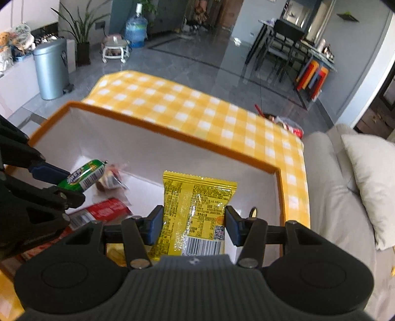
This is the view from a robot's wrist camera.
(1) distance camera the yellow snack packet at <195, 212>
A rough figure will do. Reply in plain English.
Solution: In this image, the depth of the yellow snack packet at <195, 212> is roughly 14cm.
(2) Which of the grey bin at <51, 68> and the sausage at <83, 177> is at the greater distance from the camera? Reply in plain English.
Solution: Between the sausage at <83, 177> and the grey bin at <51, 68>, the one that lies farther from the camera is the grey bin.
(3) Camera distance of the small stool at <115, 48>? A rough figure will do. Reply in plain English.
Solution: From the lens, the small stool at <115, 48> is about 135cm away.
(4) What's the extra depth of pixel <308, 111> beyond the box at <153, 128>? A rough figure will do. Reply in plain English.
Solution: Subtracting the depth of the box at <153, 128> from that of pixel <308, 111> gives 167cm.
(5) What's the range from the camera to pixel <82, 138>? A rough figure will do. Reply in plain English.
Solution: In camera coordinates, pixel <82, 138> has a depth of 25cm.
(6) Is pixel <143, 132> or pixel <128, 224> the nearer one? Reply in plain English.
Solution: For pixel <143, 132> versus pixel <128, 224>, closer to the camera is pixel <128, 224>.
